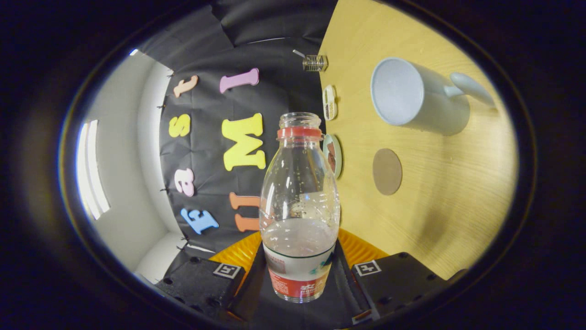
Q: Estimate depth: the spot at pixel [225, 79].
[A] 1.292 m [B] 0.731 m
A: B
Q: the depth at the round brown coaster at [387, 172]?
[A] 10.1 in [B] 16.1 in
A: A
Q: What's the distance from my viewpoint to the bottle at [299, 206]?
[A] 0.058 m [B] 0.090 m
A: B
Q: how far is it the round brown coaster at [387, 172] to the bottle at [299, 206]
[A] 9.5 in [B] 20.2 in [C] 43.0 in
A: A
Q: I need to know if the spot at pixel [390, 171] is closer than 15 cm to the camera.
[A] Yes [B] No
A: B
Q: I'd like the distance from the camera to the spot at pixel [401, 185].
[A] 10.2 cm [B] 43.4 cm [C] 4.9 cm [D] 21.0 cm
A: D
